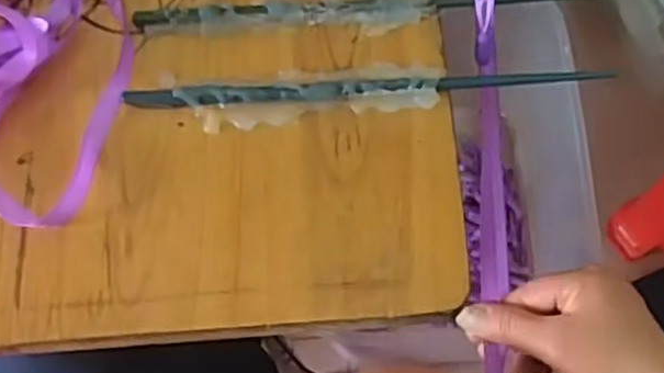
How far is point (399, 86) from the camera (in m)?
0.373
